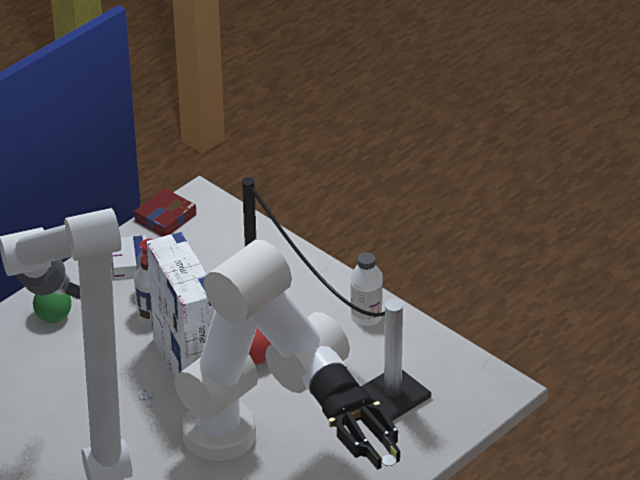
Compare the spot at x=481, y=54 with the box at x=177, y=301: which one is closer to the camera?
The box at x=177, y=301
Find out if the spot at x=447, y=302 is farther than 8 m from the camera
Return a boolean.
False
The bottle at x=366, y=290 nearer to the lens than the spot at x=108, y=273? Return a boolean.
False
If I'm looking through this camera, how far away is the ball at x=52, y=307?
About 4.02 m
Estimate depth: the spot at x=258, y=237.
About 4.23 m
Relative to the camera, is the spot at x=156, y=180 nearer than the spot at x=389, y=411? Return a boolean.
False
How far off is the ball at x=52, y=307 from the bottle at x=366, y=290?
About 0.54 m
